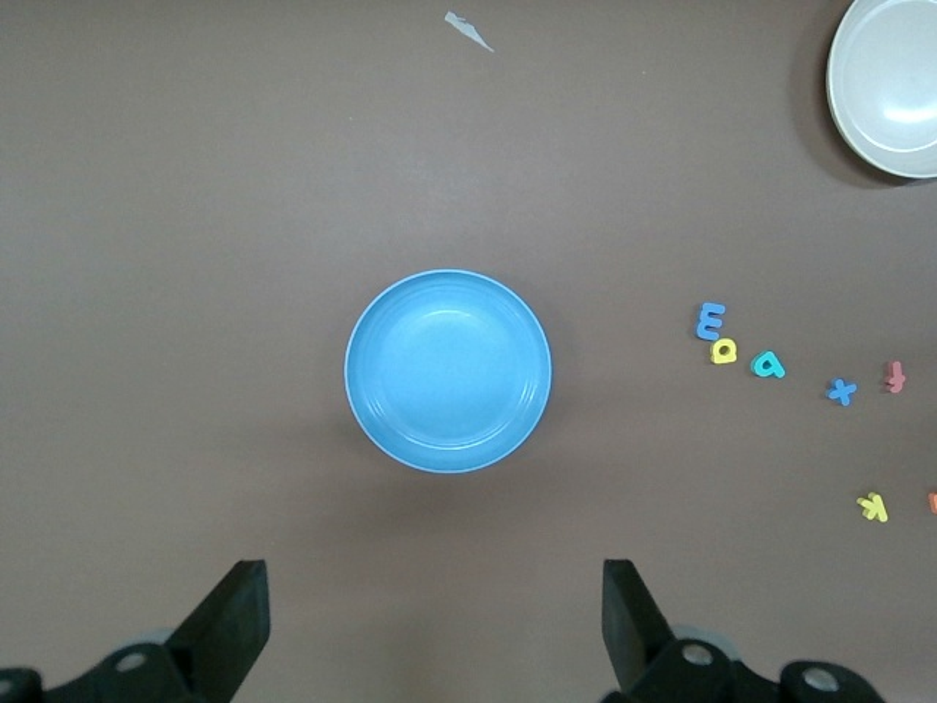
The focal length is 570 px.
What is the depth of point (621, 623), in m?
0.131
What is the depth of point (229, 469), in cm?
56.9
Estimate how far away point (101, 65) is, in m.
0.515
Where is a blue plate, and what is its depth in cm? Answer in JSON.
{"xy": [447, 359], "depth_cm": 55.9}
